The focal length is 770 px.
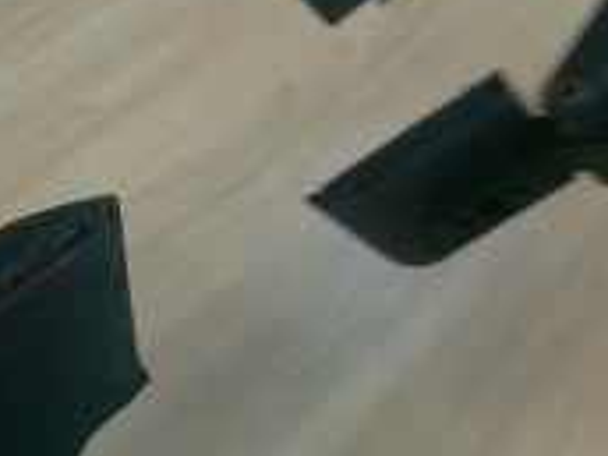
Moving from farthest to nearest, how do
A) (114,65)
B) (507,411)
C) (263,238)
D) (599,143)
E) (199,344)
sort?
(114,65) > (263,238) > (199,344) > (507,411) > (599,143)

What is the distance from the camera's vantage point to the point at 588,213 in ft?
1.10

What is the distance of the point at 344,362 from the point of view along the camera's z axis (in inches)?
11.95

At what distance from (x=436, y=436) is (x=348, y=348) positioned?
0.161ft

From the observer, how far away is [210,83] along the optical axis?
386 millimetres

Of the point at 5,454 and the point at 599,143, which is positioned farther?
the point at 599,143

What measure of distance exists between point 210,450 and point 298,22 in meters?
0.23

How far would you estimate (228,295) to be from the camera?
0.32 meters

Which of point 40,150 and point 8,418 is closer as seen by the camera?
point 8,418

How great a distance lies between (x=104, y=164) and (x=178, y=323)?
9.0 centimetres

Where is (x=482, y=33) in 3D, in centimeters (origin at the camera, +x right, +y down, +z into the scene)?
(9.6, -10.4, 39.8)

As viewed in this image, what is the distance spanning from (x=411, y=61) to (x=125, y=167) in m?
0.15

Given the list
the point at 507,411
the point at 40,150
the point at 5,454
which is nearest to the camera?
the point at 5,454

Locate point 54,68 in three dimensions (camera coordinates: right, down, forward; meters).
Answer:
(-0.120, -0.079, 0.396)

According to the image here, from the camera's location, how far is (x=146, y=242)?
1.110ft

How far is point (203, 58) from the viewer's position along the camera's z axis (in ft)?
1.30

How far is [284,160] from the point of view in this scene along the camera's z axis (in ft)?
1.18

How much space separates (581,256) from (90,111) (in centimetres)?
23.8

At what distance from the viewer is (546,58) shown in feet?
1.27

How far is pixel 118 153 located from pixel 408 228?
0.869ft

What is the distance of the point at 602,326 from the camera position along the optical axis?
0.999 ft

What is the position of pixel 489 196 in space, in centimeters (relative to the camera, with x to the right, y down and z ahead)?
(3.0, -0.5, 11.8)

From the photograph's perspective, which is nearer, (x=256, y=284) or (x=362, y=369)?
(x=362, y=369)
